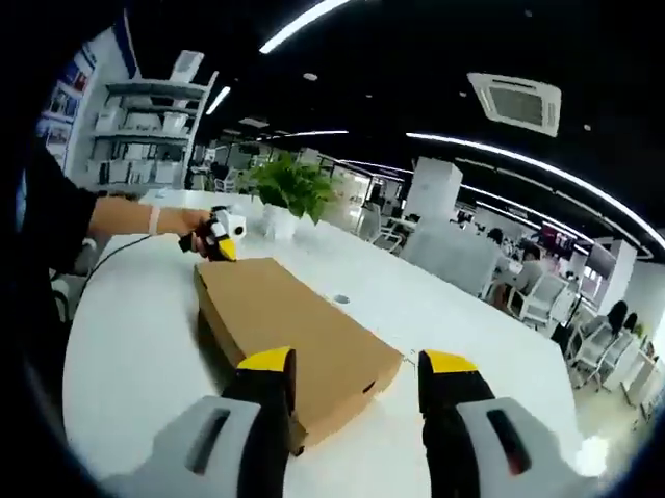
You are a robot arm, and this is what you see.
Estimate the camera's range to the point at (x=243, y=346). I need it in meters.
About 0.19 meters
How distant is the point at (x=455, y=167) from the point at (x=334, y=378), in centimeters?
About 552 centimeters
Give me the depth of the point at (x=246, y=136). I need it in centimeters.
About 477 centimeters
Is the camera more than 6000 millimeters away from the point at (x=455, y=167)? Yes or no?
No
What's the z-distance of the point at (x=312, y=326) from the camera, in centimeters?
About 25 centimeters
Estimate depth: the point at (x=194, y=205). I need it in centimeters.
About 103 centimeters
